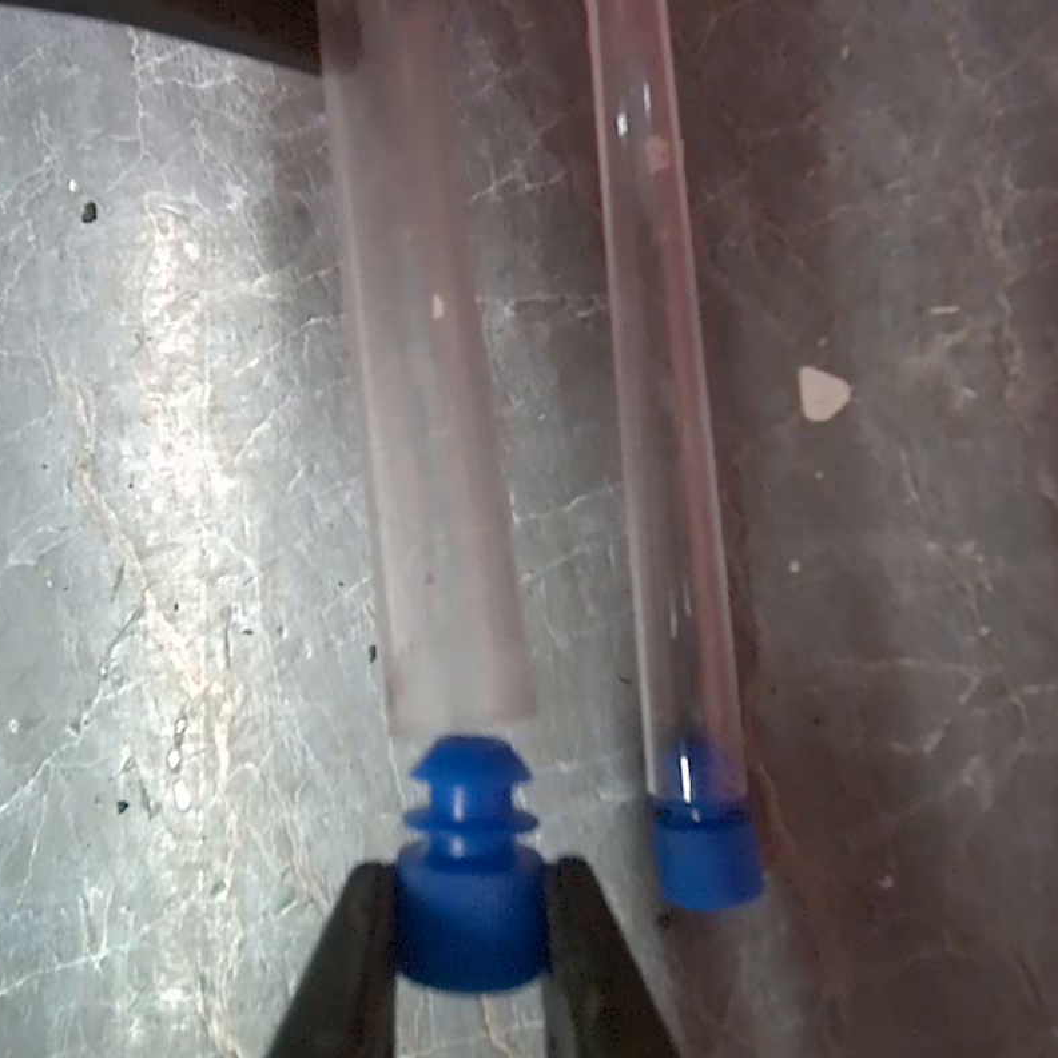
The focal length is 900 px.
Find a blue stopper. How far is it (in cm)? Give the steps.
Pixel: (466, 942)
Edges: (397, 864), (543, 864)
Size in the image = 543 - 397 = 146 px
Physical size ≈ 1.5 cm
Distance = focal length · physical size / size in the image = 900 · 1.5 / 146 = 9.2 cm
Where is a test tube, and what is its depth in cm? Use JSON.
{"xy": [672, 497], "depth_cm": 15.5}
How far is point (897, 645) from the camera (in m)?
0.15
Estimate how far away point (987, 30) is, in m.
0.16
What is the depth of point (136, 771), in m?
0.16
